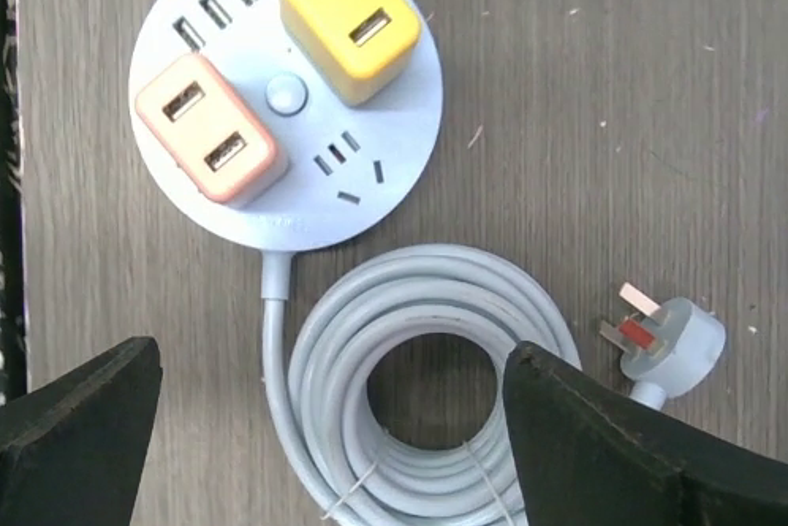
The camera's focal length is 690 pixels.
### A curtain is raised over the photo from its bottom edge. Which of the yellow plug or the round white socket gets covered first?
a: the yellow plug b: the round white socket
b

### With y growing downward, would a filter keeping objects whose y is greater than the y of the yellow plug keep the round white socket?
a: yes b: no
a

